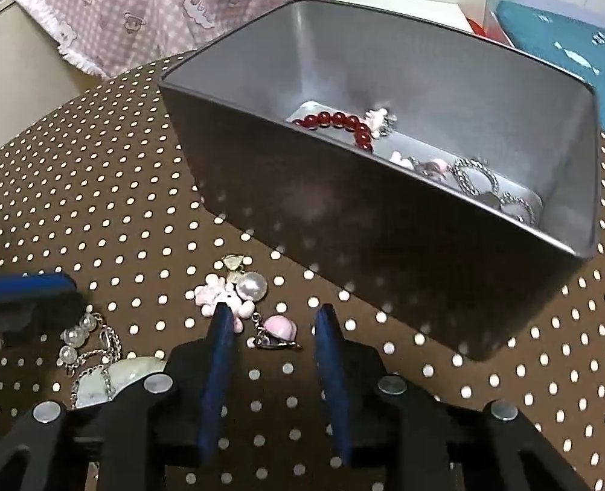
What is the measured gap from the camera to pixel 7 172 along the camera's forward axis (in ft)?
0.663

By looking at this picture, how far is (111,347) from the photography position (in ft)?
0.424

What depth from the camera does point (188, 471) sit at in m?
0.103

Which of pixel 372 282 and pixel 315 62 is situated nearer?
pixel 372 282

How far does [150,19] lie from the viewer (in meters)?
0.603

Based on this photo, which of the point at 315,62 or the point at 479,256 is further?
the point at 315,62

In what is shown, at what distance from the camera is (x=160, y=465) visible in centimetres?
5.8

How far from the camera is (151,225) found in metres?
0.163

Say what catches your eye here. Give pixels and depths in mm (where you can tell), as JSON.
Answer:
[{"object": "worktop", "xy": [575, 373], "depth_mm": 109}, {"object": "grey box", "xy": [394, 204], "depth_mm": 89}, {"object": "red bead string", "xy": [337, 122]}]

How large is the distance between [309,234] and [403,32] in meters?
0.097

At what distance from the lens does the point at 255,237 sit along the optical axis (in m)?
0.155

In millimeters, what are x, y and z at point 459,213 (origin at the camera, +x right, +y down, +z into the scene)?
(35, -7, 78)

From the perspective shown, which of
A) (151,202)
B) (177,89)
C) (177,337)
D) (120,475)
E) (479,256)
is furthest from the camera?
(151,202)

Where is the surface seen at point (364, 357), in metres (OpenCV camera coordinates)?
(0.016, 0.029, 0.092)

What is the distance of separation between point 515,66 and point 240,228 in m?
0.135

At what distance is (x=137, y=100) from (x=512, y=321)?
25.5 centimetres

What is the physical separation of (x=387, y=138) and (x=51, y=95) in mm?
984

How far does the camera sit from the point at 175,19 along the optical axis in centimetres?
58.8
